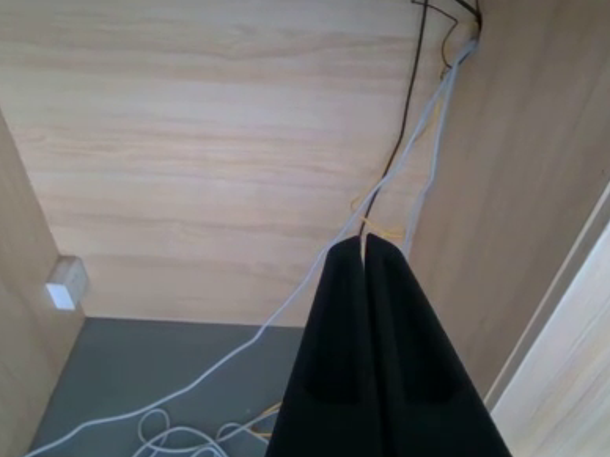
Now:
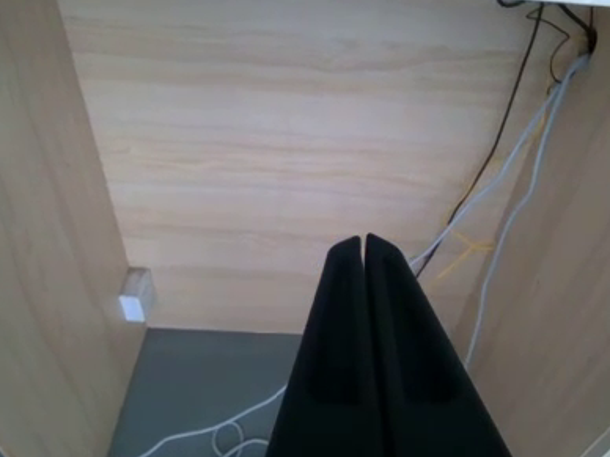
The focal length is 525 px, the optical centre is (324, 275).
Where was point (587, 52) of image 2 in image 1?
[475, 37]
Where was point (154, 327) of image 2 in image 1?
[91, 316]
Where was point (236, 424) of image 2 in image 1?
[163, 411]
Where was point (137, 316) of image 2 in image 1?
[66, 304]
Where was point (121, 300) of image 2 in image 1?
[49, 288]
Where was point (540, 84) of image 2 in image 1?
[434, 69]
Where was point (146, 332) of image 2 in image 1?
[84, 320]
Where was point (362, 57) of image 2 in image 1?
[258, 43]
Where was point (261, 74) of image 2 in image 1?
[161, 61]
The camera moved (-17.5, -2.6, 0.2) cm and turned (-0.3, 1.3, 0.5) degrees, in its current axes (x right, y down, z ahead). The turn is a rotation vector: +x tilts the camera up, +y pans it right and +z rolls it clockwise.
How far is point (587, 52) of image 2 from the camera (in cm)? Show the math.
Same point in image 1: (475, 37)
Lens distortion: small
Corrected for the turn = (475, 37) rotated by (0.3, -1.3, -0.5) degrees = (460, 34)
Disparity in x = 460 - 587 = -127 px
Pixels from centre = 460 - 324 = 136 px
Depth = (focal length * move right - pixels from centre * move ahead) / disparity = (525 * (-17.5) - 136 * 0.2) / (-127) = (-9187.5 - 27.2) / (-127) = -9214.7 / (-127) = 72.6 cm
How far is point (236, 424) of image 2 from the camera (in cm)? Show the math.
Same point in image 1: (163, 411)
Lens distortion: small
Corrected for the turn = (163, 411) rotated by (0.3, -1.3, -0.5) degrees = (151, 411)
Disparity in x = 151 - 236 = -85 px
Pixels from centre = 151 - 324 = -173 px
Depth = (focal length * move right - pixels from centre * move ahead) / disparity = (525 * (-17.5) - (-173) * 0.2) / (-85) = (-9187.5 - (-34.6)) / (-85) = -9152.9 / (-85) = 107.7 cm
